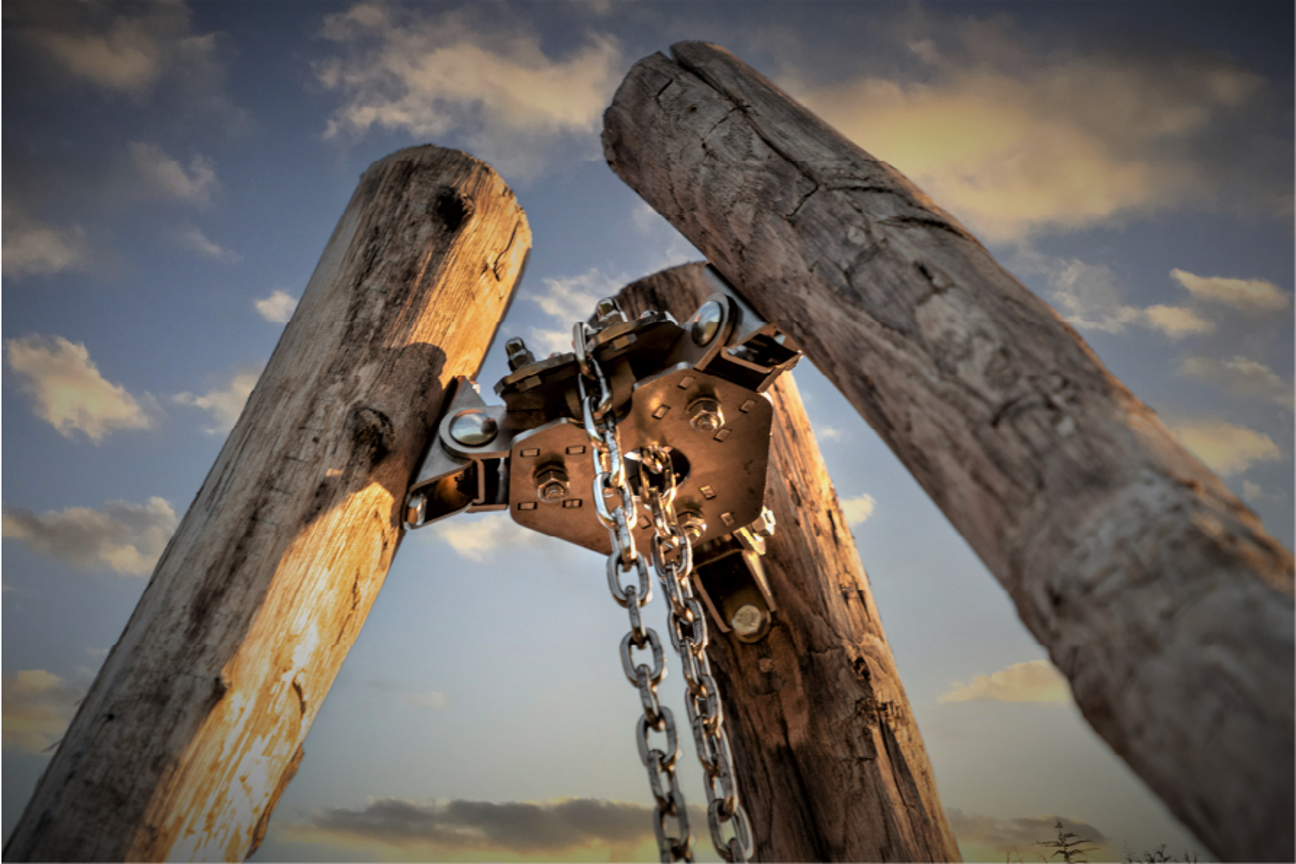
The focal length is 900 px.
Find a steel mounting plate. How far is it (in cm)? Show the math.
Pixel: (666, 425)
Opposite edges: (509, 492), (770, 431)
Size in the image = √((770 − 509)² + (492 − 431)²) = 268 px
Actual size ≈ 25.8 cm
Distance from the camera = focal length × actual size / size in the image = 900 × 25.8 / 268 = 86.6 cm
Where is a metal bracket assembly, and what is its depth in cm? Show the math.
Pixel: (650, 409)
Opposite edges: (429, 447), (769, 438)
Size in the image = √((769 − 429)² + (447 − 438)²) = 340 px
Actual size ≈ 32.0 cm
Distance from the camera = focal length × actual size / size in the image = 900 × 32.0 / 340 = 84.7 cm
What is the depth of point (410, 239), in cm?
94.4
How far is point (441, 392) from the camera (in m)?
0.895
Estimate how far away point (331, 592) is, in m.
0.764
